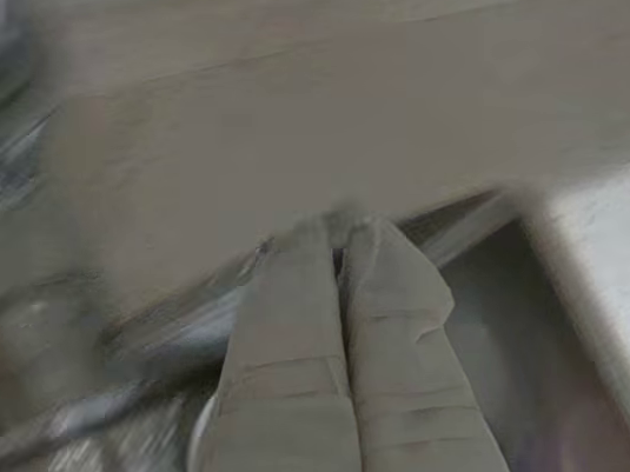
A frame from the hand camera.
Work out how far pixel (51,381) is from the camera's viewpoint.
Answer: Roughly 183 mm
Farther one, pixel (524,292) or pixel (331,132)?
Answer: Pixel (524,292)
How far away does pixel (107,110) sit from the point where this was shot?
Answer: Roughly 300 mm
